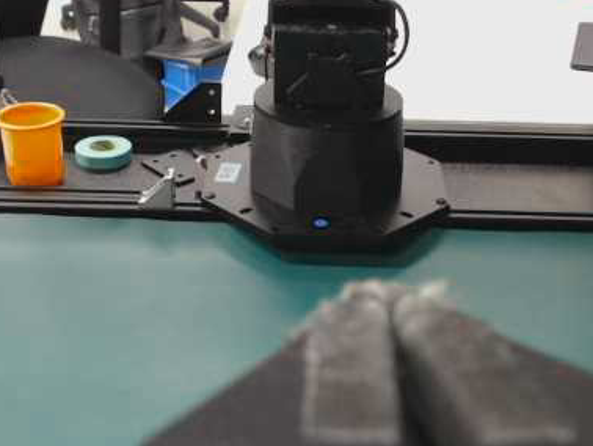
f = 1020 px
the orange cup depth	80 cm
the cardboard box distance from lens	not in this picture
